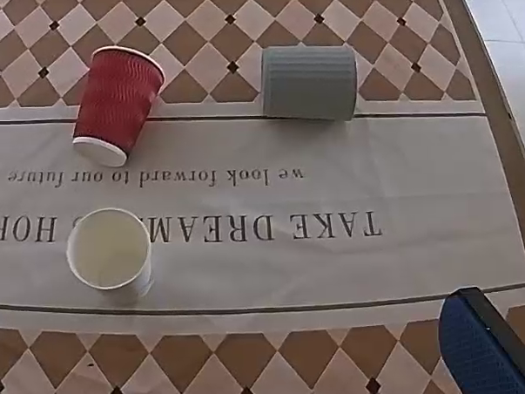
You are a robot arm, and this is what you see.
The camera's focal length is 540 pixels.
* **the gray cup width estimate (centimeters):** 10
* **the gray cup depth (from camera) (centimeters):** 56
